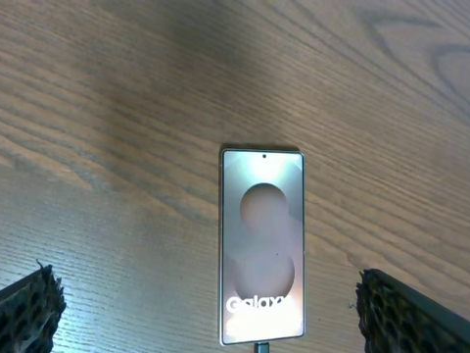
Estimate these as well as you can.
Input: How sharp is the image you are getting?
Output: Slightly soft and grainy
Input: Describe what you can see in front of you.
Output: A phone lies on a brown wood-grain surface, its lit screen showing two dark round shapes and the word "Galaxy". Something that looks like a cable or plug meets its bottom edge. Dark, ridged gripper fingers show at the lower left and lower right of the view.
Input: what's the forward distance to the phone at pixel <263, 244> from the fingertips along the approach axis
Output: ~154 mm
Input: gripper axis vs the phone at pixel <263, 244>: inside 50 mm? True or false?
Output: false
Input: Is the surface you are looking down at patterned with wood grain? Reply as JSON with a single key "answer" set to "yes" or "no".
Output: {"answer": "yes"}
